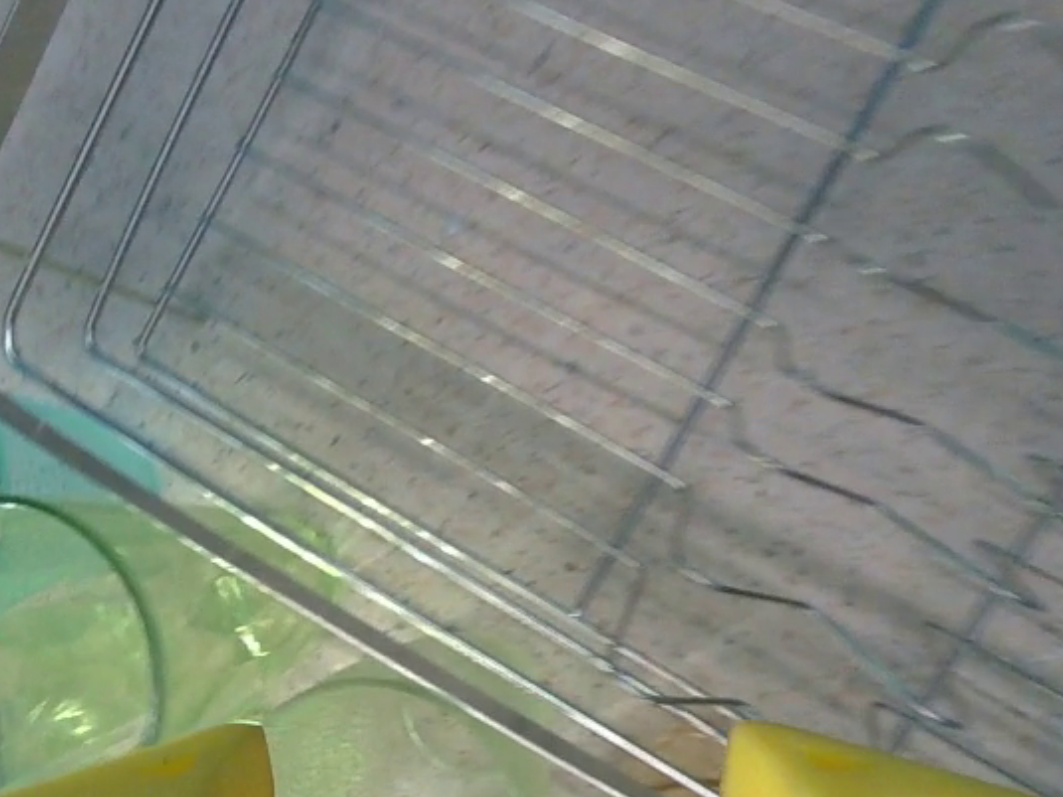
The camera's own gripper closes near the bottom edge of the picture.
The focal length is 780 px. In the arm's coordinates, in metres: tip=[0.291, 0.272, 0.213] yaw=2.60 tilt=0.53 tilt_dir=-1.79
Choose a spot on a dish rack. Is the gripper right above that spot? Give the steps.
Dish rack: at (664, 326)
Spot straight below the gripper: (589, 585)
Offset right in the image ≈ 0.029 m
Offset up in the image ≈ 0.096 m
Image right, in the arm's axes = (cos(yaw), sin(yaw)) = (cos(2.60), sin(2.60)) = (-0.857, 0.516)
Image up, in the arm's axes = (-sin(yaw), cos(yaw)) = (-0.516, -0.857)
Move = offset right * image right + offset up * image up = 0.029 * (-0.857, 0.516) + 0.096 * (-0.516, -0.857) = (-0.074, -0.067) m
Target = tip + move = (0.291, 0.272) + (-0.074, -0.067) = (0.217, 0.205) m
Distance to move = sqrt((-0.074)^2 + (-0.067)^2) = 0.100 m
Lined up (within 0.02 m)? 0.100 >= 0.02, so no
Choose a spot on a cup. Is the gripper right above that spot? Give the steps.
Cup: at (6, 674)
Spot straight below the gripper: (589, 585)
Offset right in the image ≈ -0.183 m
Offset up in the image ≈ -0.024 m
Image right, in the arm's axes = (cos(yaw), sin(yaw)) = (cos(2.60), sin(2.60)) = (-0.857, 0.516)
Image up, in the arm's axes = (-sin(yaw), cos(yaw)) = (-0.516, -0.857)
Move = offset right * image right + offset up * image up = -0.183 * (-0.857, 0.516) + (-0.024) * (-0.516, -0.857) = (0.169, -0.074) m
Target = tip + move = (0.291, 0.272) + (0.169, -0.074) = (0.460, 0.198) m
Distance to move = sqrt(0.169^2 + (-0.074)^2) = 0.184 m
Lined up (within 0.02 m)? 0.184 >= 0.02, so no
